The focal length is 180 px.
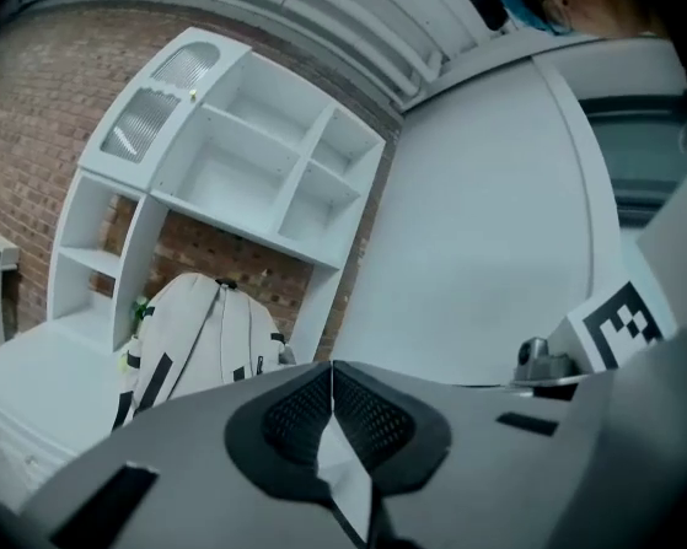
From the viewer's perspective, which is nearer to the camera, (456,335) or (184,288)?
(184,288)

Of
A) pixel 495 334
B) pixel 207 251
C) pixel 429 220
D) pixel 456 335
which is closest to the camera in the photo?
pixel 495 334

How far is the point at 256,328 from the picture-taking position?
0.457m

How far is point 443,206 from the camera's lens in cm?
78.7

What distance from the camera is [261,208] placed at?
0.735 m

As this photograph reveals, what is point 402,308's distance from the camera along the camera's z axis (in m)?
0.813

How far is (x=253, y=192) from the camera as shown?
0.707 metres

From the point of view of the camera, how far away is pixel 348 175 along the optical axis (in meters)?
0.897

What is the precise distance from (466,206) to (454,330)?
509mm

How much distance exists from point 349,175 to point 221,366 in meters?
0.948

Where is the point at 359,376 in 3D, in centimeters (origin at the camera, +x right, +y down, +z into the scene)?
(0.9, 5.3, 9.0)

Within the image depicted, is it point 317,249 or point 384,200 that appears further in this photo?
point 384,200

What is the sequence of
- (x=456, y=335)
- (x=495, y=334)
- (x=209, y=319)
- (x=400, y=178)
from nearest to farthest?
(x=209, y=319) < (x=495, y=334) < (x=456, y=335) < (x=400, y=178)

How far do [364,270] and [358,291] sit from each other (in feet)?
0.427

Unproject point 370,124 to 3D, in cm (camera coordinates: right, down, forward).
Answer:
(20.0, -104.2, 107.9)

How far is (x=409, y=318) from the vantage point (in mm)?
767

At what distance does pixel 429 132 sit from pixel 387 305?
113.5cm

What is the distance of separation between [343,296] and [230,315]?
29.34 inches

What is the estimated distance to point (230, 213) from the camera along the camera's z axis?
26.30 inches

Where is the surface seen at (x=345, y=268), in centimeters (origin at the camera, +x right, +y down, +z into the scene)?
(1.5, -3.6, 109.5)

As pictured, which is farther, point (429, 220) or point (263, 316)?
point (429, 220)

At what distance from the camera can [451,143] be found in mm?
821

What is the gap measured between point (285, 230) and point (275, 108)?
0.618m
